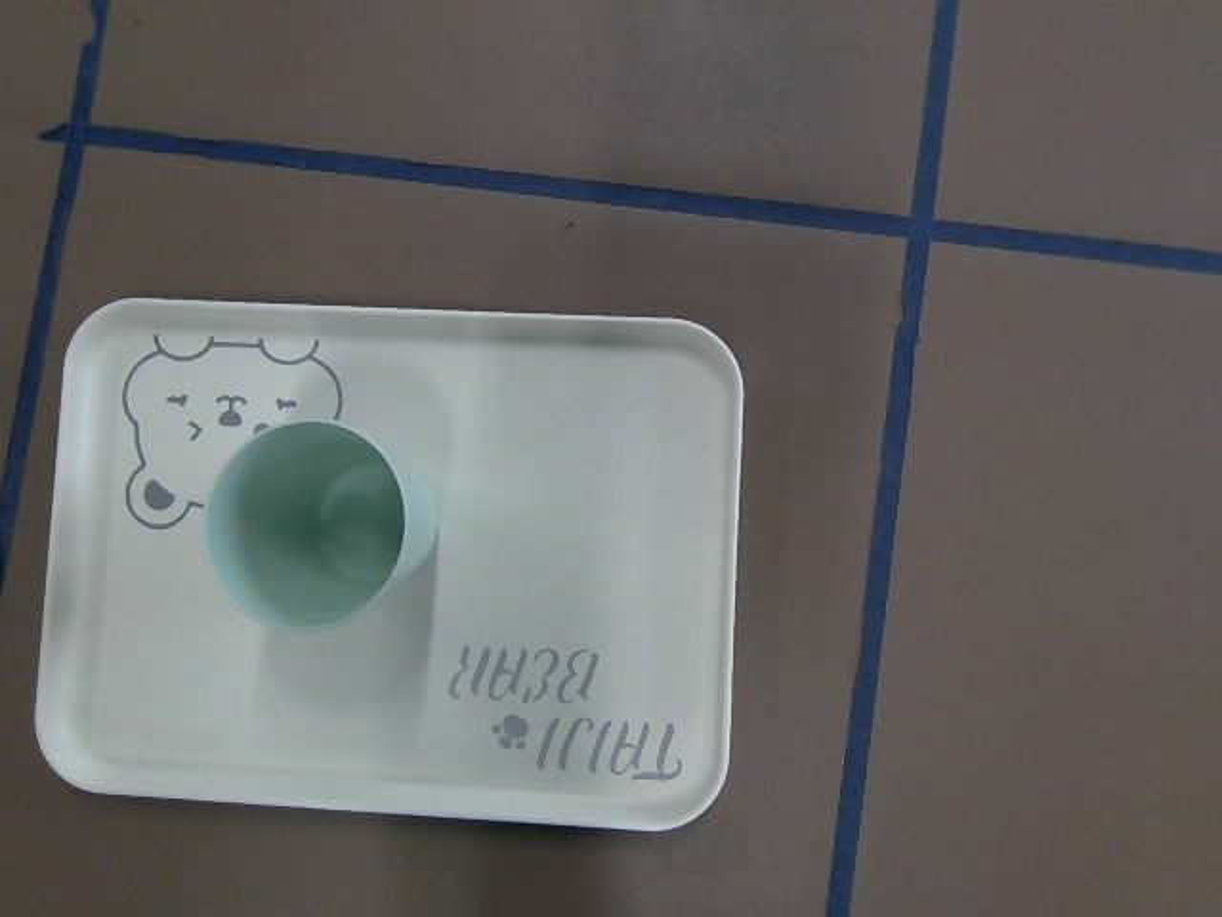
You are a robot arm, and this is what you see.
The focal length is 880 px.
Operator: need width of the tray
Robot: 31.2 cm
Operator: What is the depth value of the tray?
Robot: 39.6 cm
